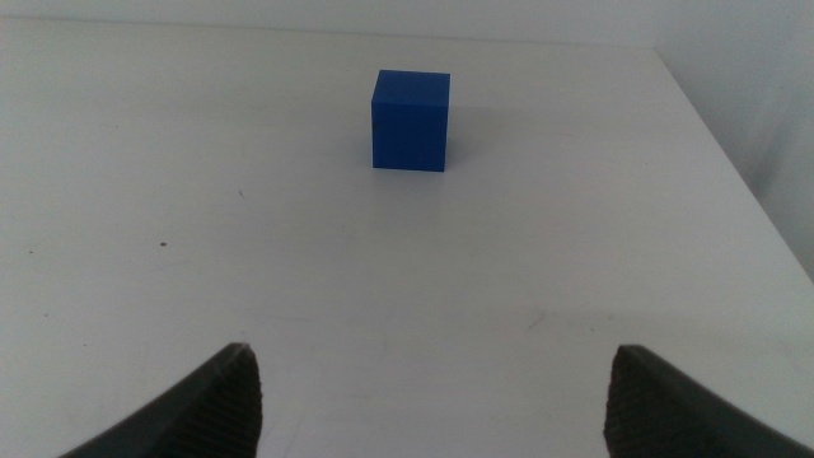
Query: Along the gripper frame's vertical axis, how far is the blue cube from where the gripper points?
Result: up: 0.2 inches
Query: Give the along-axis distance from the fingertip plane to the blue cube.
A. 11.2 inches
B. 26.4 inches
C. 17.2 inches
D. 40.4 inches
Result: A. 11.2 inches
